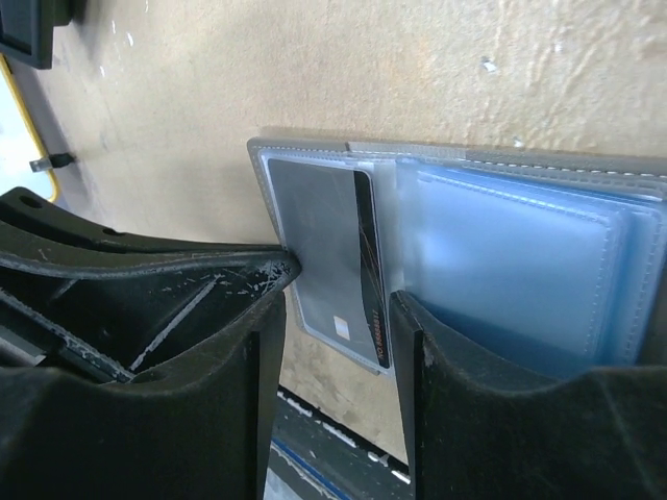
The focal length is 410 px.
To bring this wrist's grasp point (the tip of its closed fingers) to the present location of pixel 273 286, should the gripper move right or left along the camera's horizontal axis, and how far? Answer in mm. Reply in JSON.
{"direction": "left", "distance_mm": 29}

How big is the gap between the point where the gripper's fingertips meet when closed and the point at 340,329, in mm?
41

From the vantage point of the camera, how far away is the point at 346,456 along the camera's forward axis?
0.808 feet

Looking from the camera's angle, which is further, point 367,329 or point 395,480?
point 395,480

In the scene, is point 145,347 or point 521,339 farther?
point 145,347

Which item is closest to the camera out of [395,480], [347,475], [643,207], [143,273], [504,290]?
[643,207]

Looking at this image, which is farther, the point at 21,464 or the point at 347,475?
the point at 347,475

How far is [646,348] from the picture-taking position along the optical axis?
0.090 metres

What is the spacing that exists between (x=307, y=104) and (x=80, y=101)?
310 mm

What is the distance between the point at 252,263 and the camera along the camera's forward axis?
6.90 inches

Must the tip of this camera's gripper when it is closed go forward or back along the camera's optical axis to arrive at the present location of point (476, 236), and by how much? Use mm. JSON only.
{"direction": "back", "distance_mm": 39}

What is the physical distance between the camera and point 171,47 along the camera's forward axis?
0.204 m

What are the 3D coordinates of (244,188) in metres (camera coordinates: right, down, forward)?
(-0.049, -0.035, 0.210)

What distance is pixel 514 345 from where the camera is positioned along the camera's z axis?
0.376 ft

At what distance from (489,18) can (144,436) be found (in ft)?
0.351

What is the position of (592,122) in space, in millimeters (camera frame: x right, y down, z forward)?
(55, -29, 88)

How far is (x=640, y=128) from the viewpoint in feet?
0.269

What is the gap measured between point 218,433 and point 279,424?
0.259 meters

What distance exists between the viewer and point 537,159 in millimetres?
99

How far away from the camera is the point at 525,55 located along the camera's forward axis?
0.301ft

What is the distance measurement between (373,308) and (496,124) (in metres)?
0.083

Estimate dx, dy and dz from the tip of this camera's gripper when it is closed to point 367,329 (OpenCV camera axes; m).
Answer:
(0.012, 0.015, 0.021)

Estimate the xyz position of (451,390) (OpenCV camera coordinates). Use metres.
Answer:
(0.019, 0.023, 0.070)

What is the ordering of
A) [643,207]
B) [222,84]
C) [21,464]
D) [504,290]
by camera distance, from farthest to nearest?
[222,84] > [504,290] > [643,207] > [21,464]

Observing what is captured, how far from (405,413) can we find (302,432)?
0.186 metres

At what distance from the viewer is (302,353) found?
0.239 meters

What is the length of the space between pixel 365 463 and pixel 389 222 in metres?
0.161
